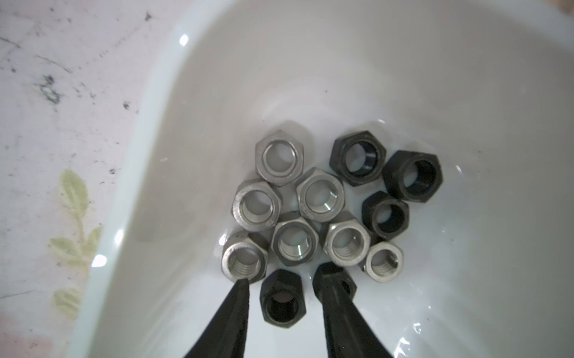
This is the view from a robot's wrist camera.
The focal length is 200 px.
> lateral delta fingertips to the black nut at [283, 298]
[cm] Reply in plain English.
Compared with the fingertips, the black nut at [283, 298] sits off to the side by 0.1 cm left.
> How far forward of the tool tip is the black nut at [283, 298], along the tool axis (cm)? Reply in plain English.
The axial distance from the jaws to the black nut at [283, 298] is 1.2 cm.
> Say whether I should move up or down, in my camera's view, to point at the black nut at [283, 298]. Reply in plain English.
To be aimed dead at the black nut at [283, 298], I should move in my camera view down.
